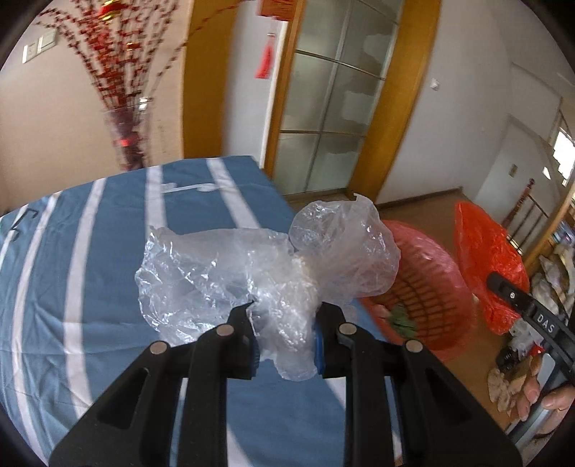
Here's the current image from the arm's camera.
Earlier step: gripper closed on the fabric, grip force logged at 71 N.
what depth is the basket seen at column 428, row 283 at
40.8 cm

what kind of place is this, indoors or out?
indoors, a room in a home

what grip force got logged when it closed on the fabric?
71 N

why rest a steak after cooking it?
so the juices stay in the meat

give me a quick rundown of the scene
A black gripper is holding up a crumpled, sheer white piece of material over a large blue surface with white stripes. A round red container sits on the floor to the right, and a second gripper at the right edge holds something red. There are tall dried-looking stems and glass-panelled doors or windows in the background.

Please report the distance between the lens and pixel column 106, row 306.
17.7 cm

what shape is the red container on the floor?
round, open-topped

